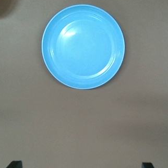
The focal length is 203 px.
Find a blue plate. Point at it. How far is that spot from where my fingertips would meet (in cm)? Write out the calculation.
Where the fingertips would meet: pixel (84, 167), depth: about 16.4 cm
Blue plate: pixel (83, 47), depth: about 49.8 cm
Forward = object depth - fingertip depth = 49.8 - 16.4 = 33.4 cm
Right of the fingertips: about -2.3 cm
Down from the fingertips: about -17.4 cm
Straight-line distance = sqrt(forward^2 + right^2 + down^2) = sqrt(33.4^2 + (-2.3)^2 + (-17.4)^2) = 37.7 cm
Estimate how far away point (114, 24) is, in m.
0.477
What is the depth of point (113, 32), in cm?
48.7
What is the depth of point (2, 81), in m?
0.522
